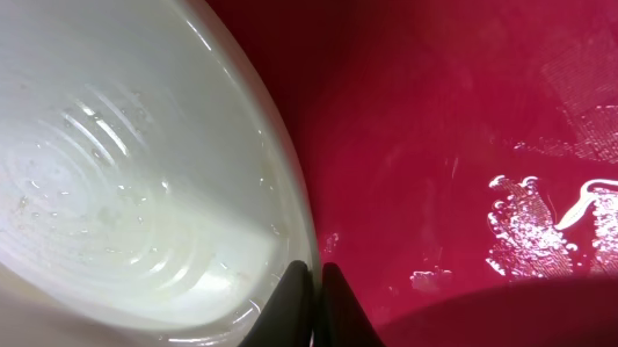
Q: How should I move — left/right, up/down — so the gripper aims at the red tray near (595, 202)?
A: Jog 0.061 m right and 0.026 m up.
